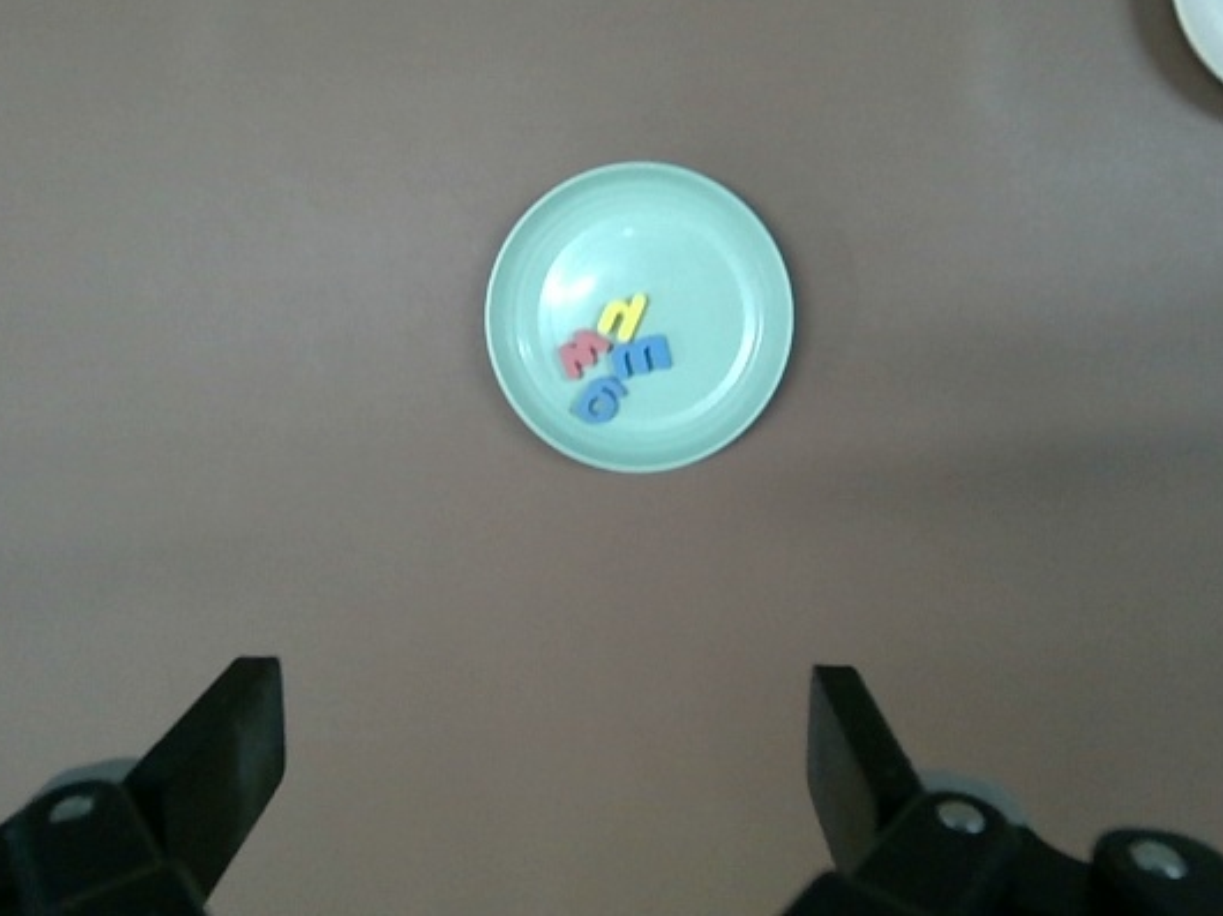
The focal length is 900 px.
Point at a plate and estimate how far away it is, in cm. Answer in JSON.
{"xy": [640, 294], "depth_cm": 60.0}
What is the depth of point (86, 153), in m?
0.63
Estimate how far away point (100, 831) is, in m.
0.10
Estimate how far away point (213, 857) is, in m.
0.12
